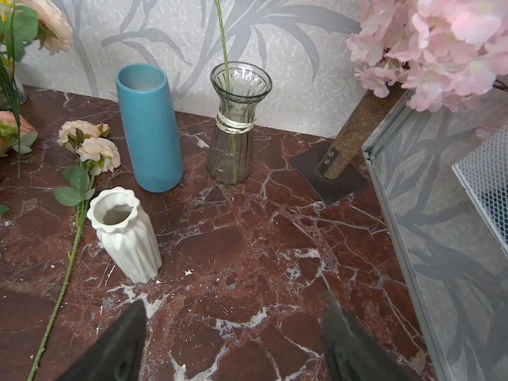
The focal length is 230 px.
Input: Compared with the blue vase at 147,113, does the marble at 257,248 have more room between it and the photo's bottom edge?
Output: No
Input: Which side edge of the image does the blue vase at 147,113 manage to be nearer to than the marble at 257,248, left or right?
Output: Left
Input: Assuming the lens faces south, is the marble at 257,248 west or east of the blue vase at 147,113?
Output: West
